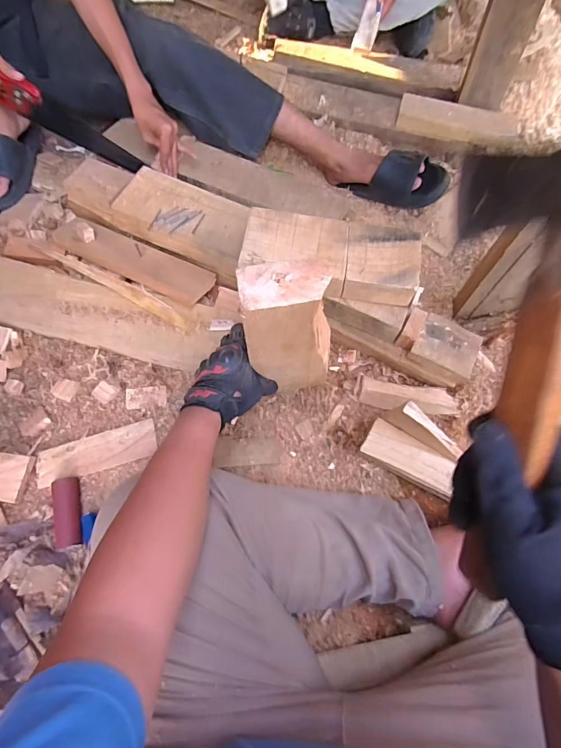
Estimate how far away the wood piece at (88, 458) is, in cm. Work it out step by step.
Edge pixels: (35, 472), (155, 436)
Real span ≈ 20.7 cm
Span in pixels = sqrt((155 - 35)^2 + (472 - 436)^2) = 125 px
Focal length ≈ 400 px
Depth = focal length * real span / span in pixels = 400 * 20.7 / 125 = 66.2 cm
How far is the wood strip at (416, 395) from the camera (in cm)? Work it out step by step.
Edge pixels: (354, 389), (457, 407)
Real span ≈ 18.0 cm
Span in pixels = sqrt((457 - 354)^2 + (407 - 389)^2) = 105 px
Depth = focal length * real span / span in pixels = 400 * 18.0 / 105 = 68.6 cm
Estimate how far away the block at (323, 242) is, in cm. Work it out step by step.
Edge pixels: (242, 245), (420, 271)
Real span ≈ 30.1 cm
Span in pixels = sqrt((420 - 242)^2 + (271 - 245)^2) = 180 px
Depth = focal length * real span / span in pixels = 400 * 30.1 / 180 = 66.9 cm
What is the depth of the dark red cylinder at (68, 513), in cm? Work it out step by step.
Edge pixels: (65, 477), (68, 547)
Real span ≈ 10.9 cm
Span in pixels = sqrt((68 - 65)^2 + (547 - 477)^2) = 70 px
Depth = focal length * real span / span in pixels = 400 * 10.9 / 70 = 62.3 cm
